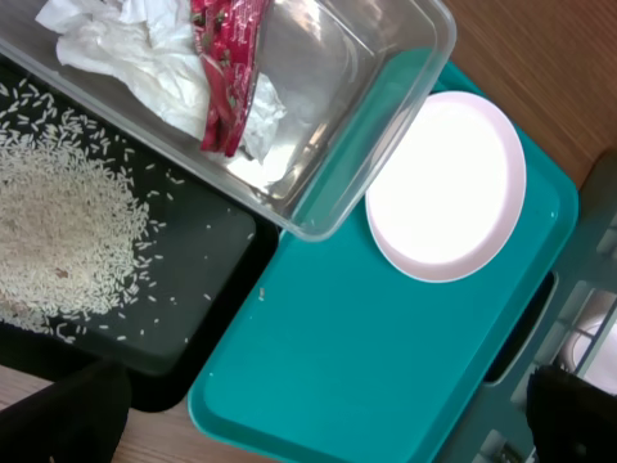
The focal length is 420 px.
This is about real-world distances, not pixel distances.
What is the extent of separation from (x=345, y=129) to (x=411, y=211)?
10.9 centimetres

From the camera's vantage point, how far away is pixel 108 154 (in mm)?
328

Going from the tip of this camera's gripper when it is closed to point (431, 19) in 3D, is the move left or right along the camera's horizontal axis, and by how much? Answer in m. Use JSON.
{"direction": "right", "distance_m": 0.080}

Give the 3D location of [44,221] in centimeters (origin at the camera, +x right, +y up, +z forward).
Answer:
(-19.8, 0.7, 32.4)

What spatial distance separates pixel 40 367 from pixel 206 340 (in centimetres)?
12.6

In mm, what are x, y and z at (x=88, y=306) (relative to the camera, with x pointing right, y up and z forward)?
(-178, -61, 346)

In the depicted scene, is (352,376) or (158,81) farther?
(352,376)

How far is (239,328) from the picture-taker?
0.388m

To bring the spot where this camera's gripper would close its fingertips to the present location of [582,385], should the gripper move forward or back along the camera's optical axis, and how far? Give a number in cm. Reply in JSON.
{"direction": "back", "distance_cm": 1.9}

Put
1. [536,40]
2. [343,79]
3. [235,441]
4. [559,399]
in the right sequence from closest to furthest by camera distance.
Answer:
[559,399], [343,79], [235,441], [536,40]

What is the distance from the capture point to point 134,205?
34.1cm

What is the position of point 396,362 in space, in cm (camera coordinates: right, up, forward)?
(9.7, -14.3, 45.0)

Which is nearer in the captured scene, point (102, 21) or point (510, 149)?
point (102, 21)

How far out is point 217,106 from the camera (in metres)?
0.288

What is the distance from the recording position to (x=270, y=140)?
1.110ft

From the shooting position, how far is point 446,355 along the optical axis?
470 mm

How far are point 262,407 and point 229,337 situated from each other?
8.4cm

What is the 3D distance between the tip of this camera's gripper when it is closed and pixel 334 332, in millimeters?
332

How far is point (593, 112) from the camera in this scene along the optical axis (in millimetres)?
467

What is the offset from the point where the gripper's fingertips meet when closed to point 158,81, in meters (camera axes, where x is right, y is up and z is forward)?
(-0.105, 0.135, 0.192)

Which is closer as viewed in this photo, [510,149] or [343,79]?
[343,79]

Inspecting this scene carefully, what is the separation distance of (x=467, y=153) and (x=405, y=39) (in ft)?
0.473

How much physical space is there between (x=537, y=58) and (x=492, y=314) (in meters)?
0.287

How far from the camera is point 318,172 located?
0.367m

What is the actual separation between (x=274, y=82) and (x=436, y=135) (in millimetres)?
163

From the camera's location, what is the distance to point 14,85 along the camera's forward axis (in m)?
0.302

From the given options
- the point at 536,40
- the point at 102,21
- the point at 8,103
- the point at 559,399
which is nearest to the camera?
the point at 559,399
